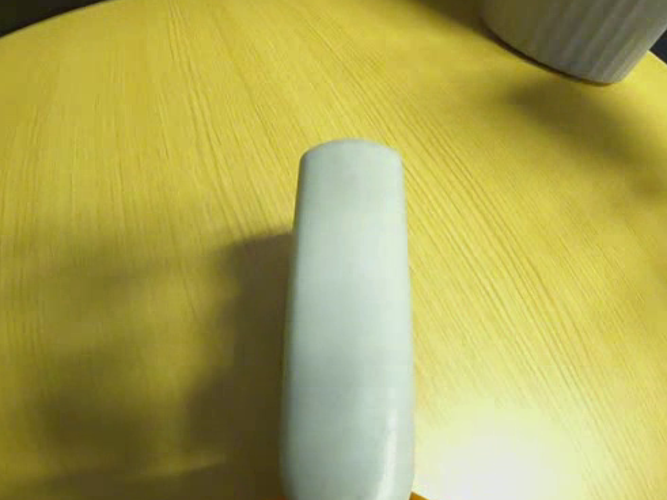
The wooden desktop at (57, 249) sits 20.7 cm from the camera.
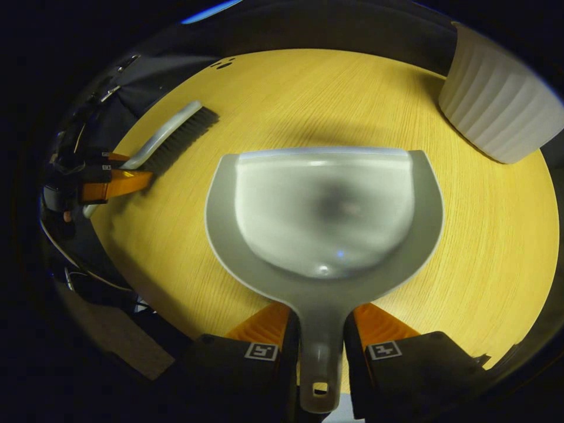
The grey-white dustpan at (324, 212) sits 16.2 cm from the camera.
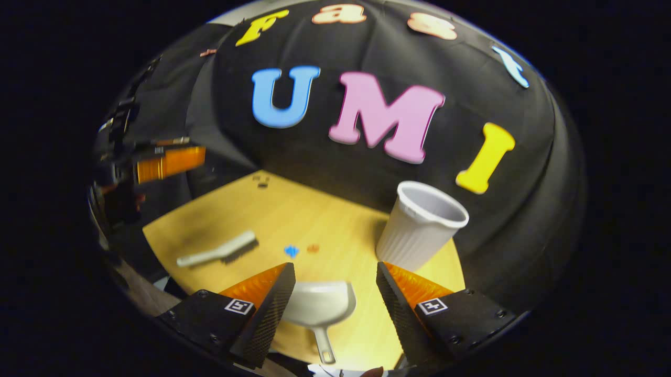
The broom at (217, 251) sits 30.0 cm from the camera.
